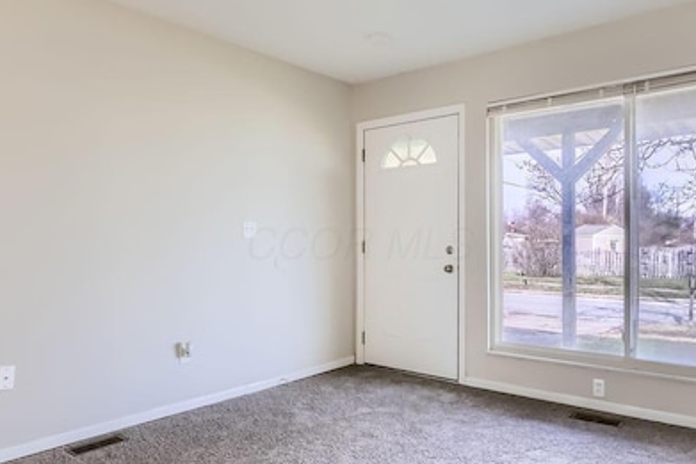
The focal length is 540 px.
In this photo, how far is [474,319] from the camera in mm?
4010

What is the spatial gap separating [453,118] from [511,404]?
212 cm

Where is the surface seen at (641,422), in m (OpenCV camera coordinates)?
(1.74, 1.13, 3.15)

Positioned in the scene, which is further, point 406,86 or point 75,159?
point 406,86

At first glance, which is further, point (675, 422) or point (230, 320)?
point (230, 320)

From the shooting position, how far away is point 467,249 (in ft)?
13.3

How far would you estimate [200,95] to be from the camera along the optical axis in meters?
3.60

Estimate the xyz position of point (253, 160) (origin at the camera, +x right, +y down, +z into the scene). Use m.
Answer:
(-0.68, -0.51, 3.94)

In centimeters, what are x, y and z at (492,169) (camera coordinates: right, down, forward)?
(106, -45, 396)

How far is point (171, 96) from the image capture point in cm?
344

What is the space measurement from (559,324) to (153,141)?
2889 mm

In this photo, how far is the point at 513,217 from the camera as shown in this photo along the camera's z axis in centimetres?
390

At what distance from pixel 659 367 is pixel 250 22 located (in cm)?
327

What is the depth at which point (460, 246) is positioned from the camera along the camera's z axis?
4.09 m

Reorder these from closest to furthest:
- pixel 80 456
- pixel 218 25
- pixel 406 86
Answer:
1. pixel 80 456
2. pixel 218 25
3. pixel 406 86

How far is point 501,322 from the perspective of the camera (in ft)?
12.9

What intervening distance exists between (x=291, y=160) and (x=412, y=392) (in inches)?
76.9

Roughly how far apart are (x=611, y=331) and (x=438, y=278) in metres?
1.29

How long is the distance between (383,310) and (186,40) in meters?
2.54

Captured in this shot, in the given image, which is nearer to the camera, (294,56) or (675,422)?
(675,422)

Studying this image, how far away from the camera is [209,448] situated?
281 centimetres

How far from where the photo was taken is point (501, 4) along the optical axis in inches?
123

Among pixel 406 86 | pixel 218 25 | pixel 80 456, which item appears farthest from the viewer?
pixel 406 86
